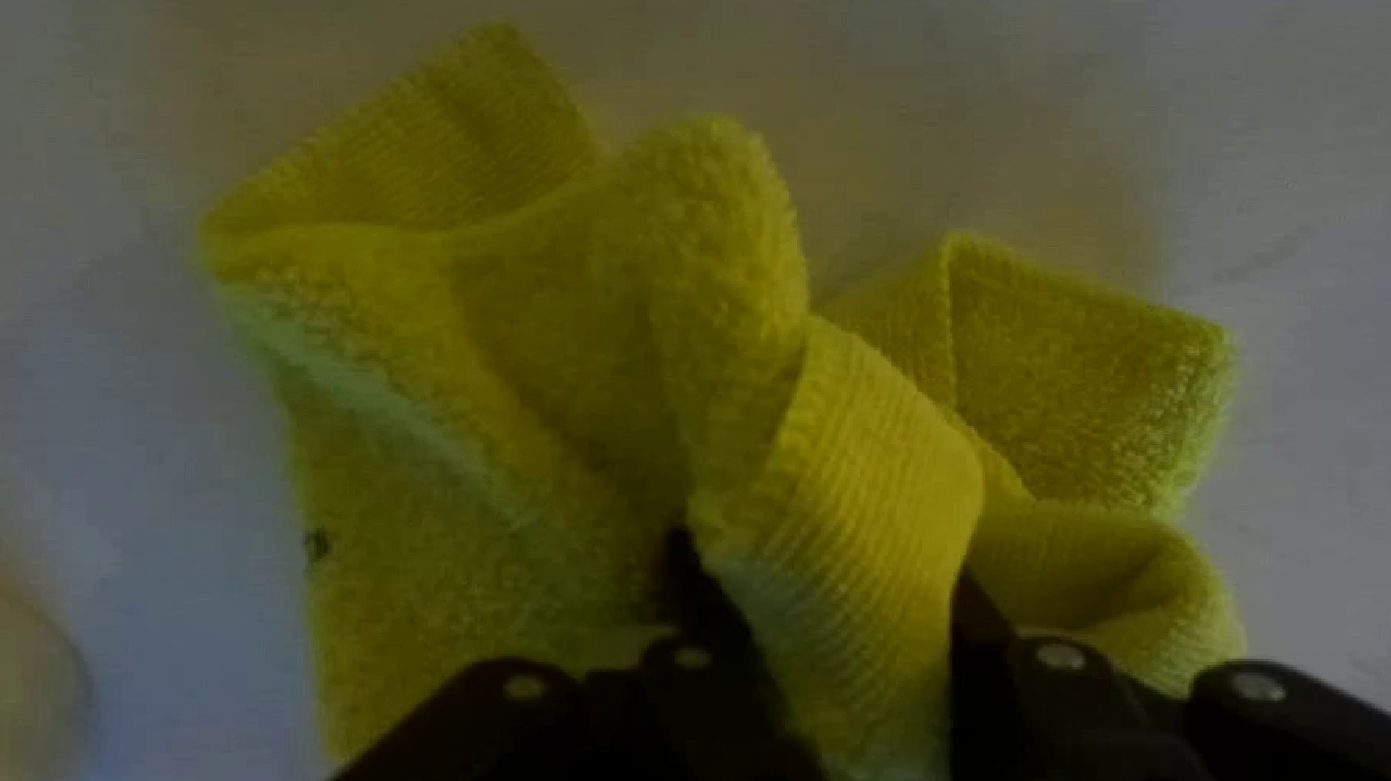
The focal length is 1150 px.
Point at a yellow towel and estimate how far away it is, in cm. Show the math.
Pixel: (566, 375)
Endpoints: (264, 361), (1189, 543)
Apparent size = √((1189 - 264)² + (543 - 361)²) = 943 px
Physical size ≈ 14.0 cm
Distance = focal length × physical size / apparent size = 1150 × 14.0 / 943 = 17.1 cm
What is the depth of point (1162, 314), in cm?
18.3
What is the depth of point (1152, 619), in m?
0.16
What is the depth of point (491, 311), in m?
0.16
